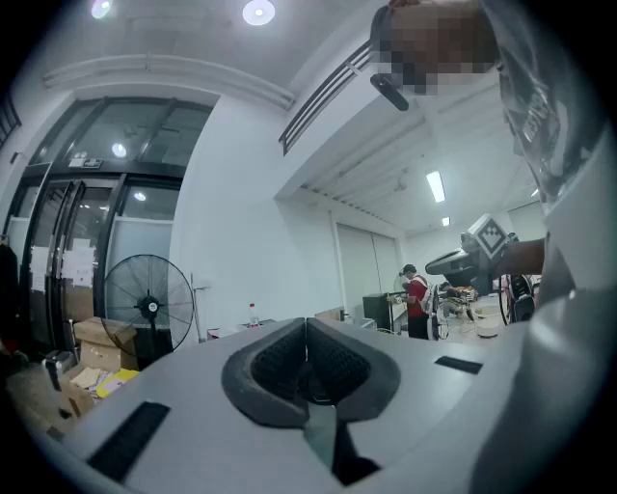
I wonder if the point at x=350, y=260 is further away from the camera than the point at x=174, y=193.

Yep.

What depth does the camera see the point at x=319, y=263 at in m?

Its depth is about 2.20 metres.

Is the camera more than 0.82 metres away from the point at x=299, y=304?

Yep.

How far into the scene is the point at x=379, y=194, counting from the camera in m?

The depth is 2.55 metres.

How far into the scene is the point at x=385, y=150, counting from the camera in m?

1.52 metres.

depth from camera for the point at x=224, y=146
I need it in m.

I'd estimate 1.67 metres.

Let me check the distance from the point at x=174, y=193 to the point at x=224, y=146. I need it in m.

Close to 0.96 metres.

